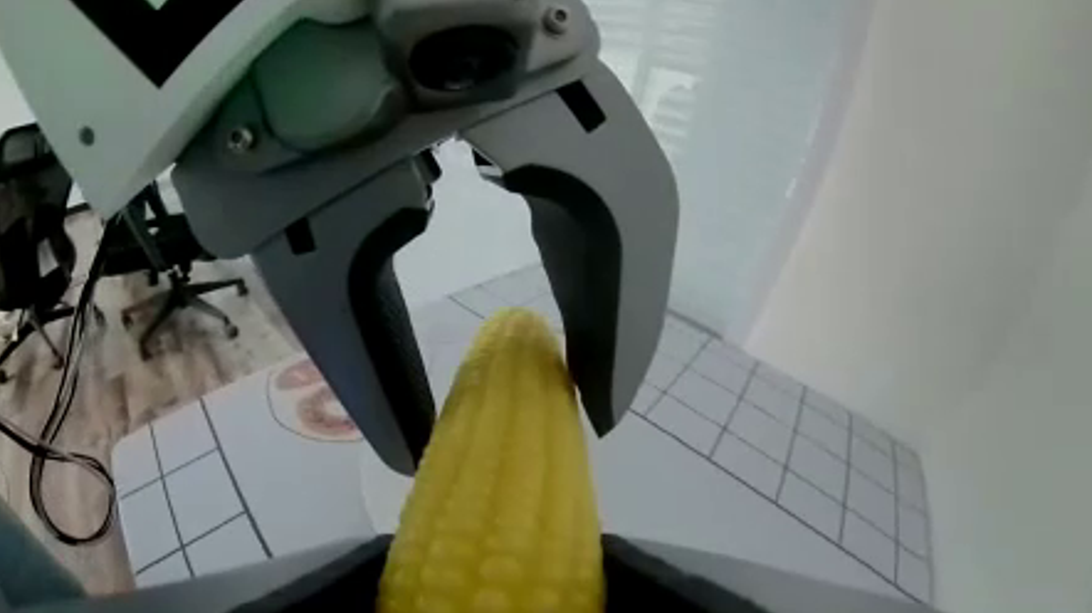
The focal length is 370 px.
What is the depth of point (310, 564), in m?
0.053
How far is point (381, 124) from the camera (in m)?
0.081
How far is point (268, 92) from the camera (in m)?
0.069
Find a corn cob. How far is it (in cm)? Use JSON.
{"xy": [490, 591], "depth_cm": 4.9}
